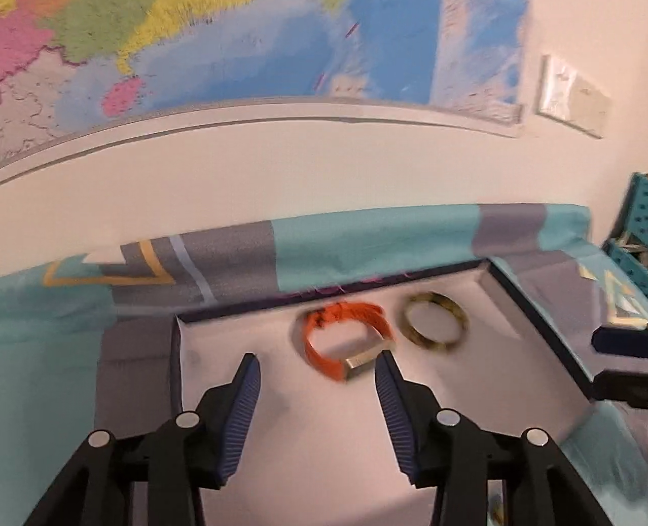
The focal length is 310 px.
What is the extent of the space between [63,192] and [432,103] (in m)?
0.359

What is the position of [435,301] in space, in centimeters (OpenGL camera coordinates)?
(10.3, -3.5, -27.5)

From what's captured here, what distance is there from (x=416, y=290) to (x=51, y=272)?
0.351 metres

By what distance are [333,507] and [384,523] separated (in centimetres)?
3.2

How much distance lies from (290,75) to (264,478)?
0.288m

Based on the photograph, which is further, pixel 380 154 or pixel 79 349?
pixel 380 154

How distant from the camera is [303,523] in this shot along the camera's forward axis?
0.423 feet

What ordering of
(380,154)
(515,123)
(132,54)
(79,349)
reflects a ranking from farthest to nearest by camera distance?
(515,123) > (380,154) > (79,349) > (132,54)

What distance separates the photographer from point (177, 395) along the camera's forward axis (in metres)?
0.164

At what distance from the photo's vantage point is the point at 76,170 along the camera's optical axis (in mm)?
196

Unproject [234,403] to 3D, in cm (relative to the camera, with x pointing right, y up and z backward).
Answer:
(-2.7, -4.2, -8.3)

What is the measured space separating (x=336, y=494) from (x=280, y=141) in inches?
10.48

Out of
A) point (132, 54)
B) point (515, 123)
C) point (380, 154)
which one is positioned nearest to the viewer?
point (132, 54)

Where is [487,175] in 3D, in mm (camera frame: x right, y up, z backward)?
(207, 114, -347)

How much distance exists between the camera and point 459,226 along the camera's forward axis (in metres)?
0.350

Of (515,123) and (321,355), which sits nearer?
(321,355)

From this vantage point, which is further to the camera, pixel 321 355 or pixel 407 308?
pixel 407 308

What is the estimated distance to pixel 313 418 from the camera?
0.604 ft

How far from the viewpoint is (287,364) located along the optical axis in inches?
8.43

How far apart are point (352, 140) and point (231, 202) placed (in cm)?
12.5

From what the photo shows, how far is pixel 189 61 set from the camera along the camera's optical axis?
0.607ft

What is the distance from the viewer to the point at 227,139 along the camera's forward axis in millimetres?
236

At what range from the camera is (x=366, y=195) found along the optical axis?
1.023ft
